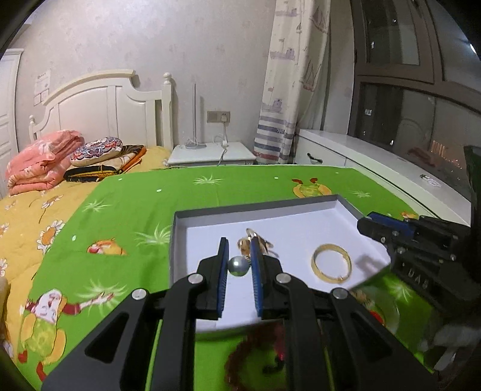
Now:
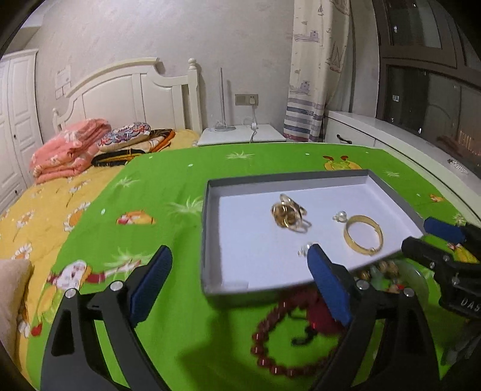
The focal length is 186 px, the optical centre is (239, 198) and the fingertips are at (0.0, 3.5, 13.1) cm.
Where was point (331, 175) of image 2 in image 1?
[299, 202]
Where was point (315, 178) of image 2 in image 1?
[284, 206]
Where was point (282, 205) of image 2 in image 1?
[249, 239]
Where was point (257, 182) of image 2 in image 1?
[225, 212]
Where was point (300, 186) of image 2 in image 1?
[267, 215]
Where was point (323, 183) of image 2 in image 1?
[292, 211]
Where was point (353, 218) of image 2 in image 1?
[321, 247]
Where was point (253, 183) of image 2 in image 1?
[220, 214]
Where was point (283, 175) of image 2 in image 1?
[252, 205]
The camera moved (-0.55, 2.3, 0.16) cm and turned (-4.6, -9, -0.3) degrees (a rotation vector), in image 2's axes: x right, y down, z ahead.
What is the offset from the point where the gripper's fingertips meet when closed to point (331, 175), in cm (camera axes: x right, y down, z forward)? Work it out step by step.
Same point in image 1: (299, 202)
Lens distortion: too large to triangulate
Estimated depth ≈ 27.8 cm
Right of the camera ≈ 15.1 cm
Down from the camera ≈ -3.7 cm
From the fingertips = (right, down, depth) − fingertips = (15.1, -3.7, 27.8) − (0.0, 3.5, 13.1) = (15.1, -7.2, 14.7) cm
If I closed now, would that point be between the fingertips? no
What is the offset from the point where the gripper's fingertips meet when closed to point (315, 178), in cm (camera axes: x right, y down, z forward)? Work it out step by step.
Same point in image 1: (284, 206)
Lens distortion: too large to triangulate
Estimated depth ≈ 27.7 cm
Right of the camera ≈ 12.1 cm
Down from the camera ≈ -3.2 cm
From the fingertips = (right, down, depth) − fingertips = (12.1, -3.2, 27.7) − (0.0, 3.5, 13.1) = (12.1, -6.7, 14.6) cm
If I closed now, would that point be between the fingertips? no
